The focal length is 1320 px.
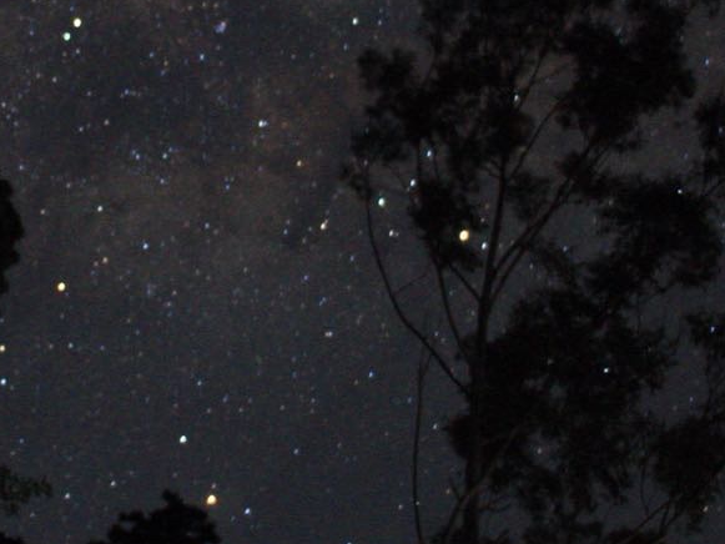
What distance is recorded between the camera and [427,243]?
1943cm

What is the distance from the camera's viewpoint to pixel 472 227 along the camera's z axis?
1941 centimetres

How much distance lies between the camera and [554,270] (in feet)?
63.9

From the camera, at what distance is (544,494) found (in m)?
20.1

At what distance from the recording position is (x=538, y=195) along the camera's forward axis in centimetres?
1922
